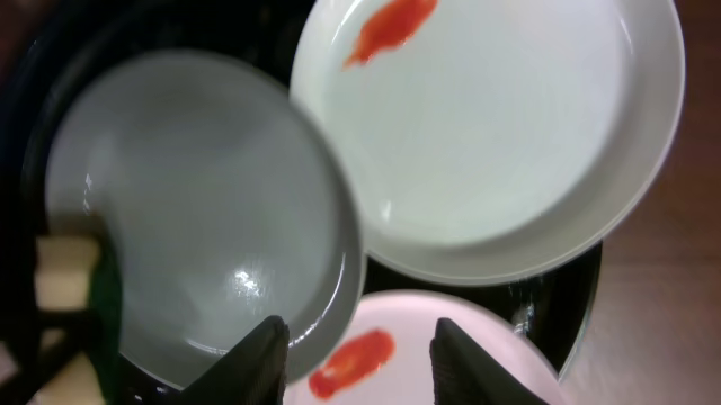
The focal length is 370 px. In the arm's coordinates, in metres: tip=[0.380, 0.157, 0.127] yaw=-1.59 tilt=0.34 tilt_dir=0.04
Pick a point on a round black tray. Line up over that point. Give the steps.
Round black tray: pixel (96, 33)
Going straight down, the gripper lands at: (361, 245)
Gap right in the image ~ -0.154 m
Gap up in the image ~ 0.119 m
Image right, in the arm's axes = (cos(yaw), sin(yaw)) = (cos(-1.59), sin(-1.59)) = (-0.019, -1.000)
Image up, in the arm's axes = (-sin(yaw), cos(yaw)) = (1.000, -0.019)
Move = gap right * image right + gap up * image up = -0.154 * (-0.019, -1.000) + 0.119 * (1.000, -0.019) = (0.122, 0.152) m
Goal = tip + move = (0.380, 0.157) + (0.122, 0.152) = (0.502, 0.309) m
Length of the move = sqrt(0.122**2 + 0.152**2) = 0.195 m
Already lined up (within 0.02 m)? 0.195 >= 0.02, so no
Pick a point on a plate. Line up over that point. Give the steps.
Plate: pixel (497, 119)
Going straight down, the gripper lands at: (361, 245)
Gap right in the image ~ 0.074 m
Gap up in the image ~ 0.069 m
Image right, in the arm's axes = (cos(yaw), sin(yaw)) = (cos(-1.59), sin(-1.59)) = (-0.019, -1.000)
Image up, in the arm's axes = (-sin(yaw), cos(yaw)) = (1.000, -0.019)
Move = gap right * image right + gap up * image up = 0.074 * (-0.019, -1.000) + 0.069 * (1.000, -0.019) = (0.068, -0.075) m
Goal = tip + move = (0.380, 0.157) + (0.068, -0.075) = (0.448, 0.082) m
Length of the move = sqrt(0.068**2 + (-0.075)**2) = 0.101 m
Already lined up (within 0.02 m)? 0.101 >= 0.02, so no
